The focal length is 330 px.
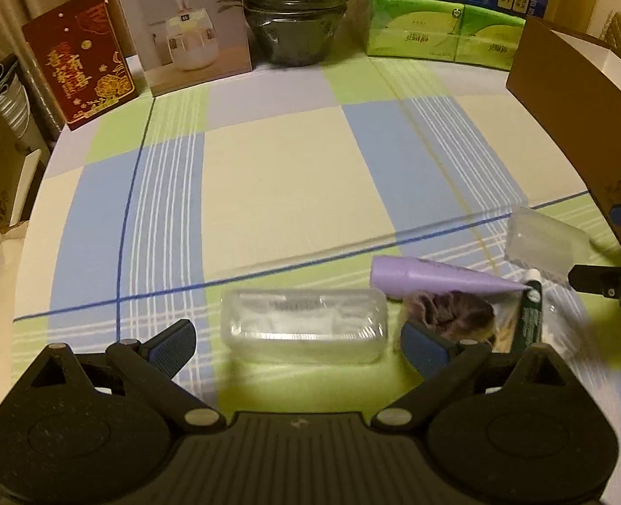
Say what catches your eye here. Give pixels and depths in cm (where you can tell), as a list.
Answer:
- dark wrapped pot (297, 20): 30.3 cm
- green pen-like stick (530, 316): 17.8 cm
- checked tablecloth (279, 170): 28.1 cm
- lidded transparent case (304, 325)
- humidifier carton (191, 25): 29.0 cm
- red card (81, 73): 27.6 cm

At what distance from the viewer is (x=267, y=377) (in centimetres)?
19.5

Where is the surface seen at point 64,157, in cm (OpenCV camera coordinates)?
(-29.9, -11.4, 30.5)

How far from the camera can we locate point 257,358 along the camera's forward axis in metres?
0.193

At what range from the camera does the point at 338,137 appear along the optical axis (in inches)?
11.92

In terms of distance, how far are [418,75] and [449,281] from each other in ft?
1.012

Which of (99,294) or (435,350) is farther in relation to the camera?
(99,294)

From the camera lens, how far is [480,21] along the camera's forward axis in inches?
12.76

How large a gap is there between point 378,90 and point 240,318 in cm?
31.0

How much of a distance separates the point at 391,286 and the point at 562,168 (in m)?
0.280

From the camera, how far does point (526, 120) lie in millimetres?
328

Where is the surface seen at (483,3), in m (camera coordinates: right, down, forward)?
(0.241, -0.335, 0.303)

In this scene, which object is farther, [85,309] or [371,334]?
[85,309]

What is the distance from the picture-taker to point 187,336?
0.422ft

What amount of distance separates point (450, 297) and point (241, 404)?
0.143 meters

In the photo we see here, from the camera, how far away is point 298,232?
24.9 centimetres

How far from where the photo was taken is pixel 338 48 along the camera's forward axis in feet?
1.323

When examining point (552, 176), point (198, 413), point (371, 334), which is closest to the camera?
point (198, 413)
